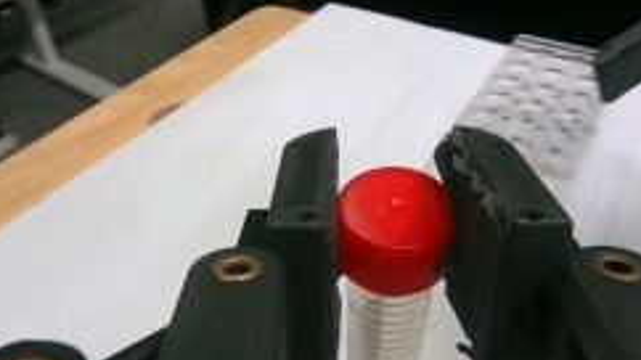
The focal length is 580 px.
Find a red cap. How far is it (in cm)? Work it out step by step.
Pixel: (395, 210)
Edge pixels: (394, 168), (394, 295)
Apparent span = 295 - 168 = 127 px
Actual span ~ 2.1 cm
Distance from the camera = focal length * actual span / apparent span = 580 * 2.1 / 127 = 9.6 cm
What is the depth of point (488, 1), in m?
1.09
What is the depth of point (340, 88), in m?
0.54
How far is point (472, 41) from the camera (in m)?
0.60
